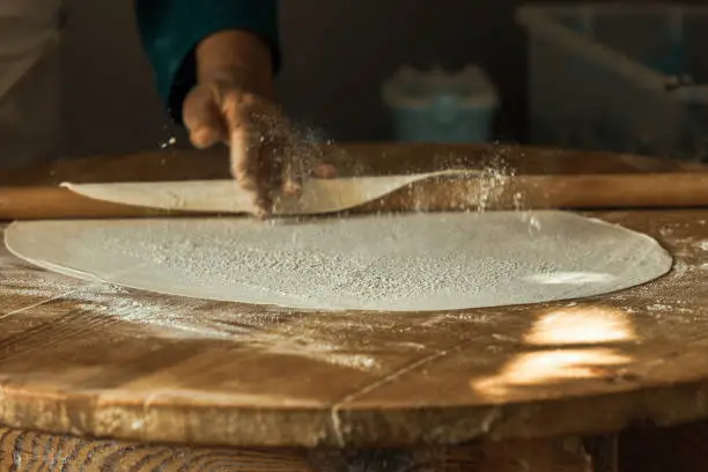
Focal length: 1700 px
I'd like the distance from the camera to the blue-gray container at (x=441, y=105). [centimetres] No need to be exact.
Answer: Its depth is about 233 cm.
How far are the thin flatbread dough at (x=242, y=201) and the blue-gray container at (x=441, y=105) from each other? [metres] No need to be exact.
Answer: Best guess: 0.77 m.
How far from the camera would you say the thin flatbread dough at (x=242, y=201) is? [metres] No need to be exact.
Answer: Roughly 1.60 m from the viewpoint.
